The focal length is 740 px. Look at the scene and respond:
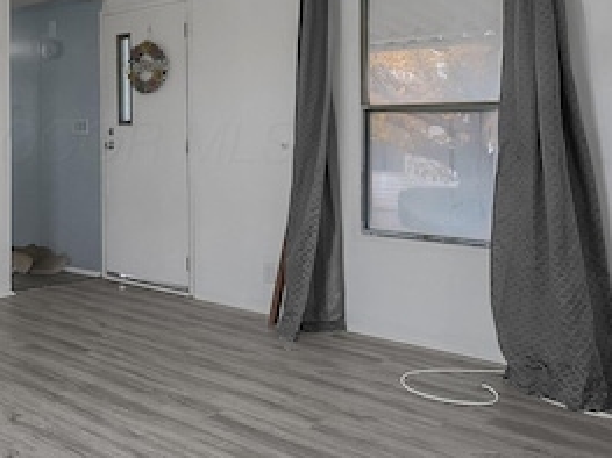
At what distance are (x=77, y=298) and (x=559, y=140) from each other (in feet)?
10.3

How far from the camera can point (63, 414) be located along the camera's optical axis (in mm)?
2926

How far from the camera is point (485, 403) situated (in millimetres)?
3403

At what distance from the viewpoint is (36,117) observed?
6.12m

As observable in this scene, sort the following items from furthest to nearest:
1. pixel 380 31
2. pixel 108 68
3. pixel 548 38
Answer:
pixel 108 68, pixel 380 31, pixel 548 38

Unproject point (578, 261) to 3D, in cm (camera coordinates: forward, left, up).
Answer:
(347, -110, -12)

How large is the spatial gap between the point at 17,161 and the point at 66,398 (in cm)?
366

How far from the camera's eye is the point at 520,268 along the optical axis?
3655mm

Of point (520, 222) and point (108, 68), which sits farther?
point (108, 68)

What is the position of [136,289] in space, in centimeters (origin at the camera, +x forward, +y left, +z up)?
(531, 124, -44)

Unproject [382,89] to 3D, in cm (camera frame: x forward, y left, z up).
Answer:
(416, -40, 77)

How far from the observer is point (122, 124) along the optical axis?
212 inches

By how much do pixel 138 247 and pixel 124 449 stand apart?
287 cm

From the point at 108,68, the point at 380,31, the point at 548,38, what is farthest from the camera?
the point at 108,68

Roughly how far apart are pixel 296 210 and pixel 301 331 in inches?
26.8

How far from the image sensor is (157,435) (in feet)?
9.17

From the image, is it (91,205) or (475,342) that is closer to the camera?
(475,342)

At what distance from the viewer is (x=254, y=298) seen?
15.8 feet

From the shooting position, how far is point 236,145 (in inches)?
187

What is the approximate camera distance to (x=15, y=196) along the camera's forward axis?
246 inches

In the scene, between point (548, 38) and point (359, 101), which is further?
point (359, 101)

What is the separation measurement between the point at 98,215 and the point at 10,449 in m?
3.26

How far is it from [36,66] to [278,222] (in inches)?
114
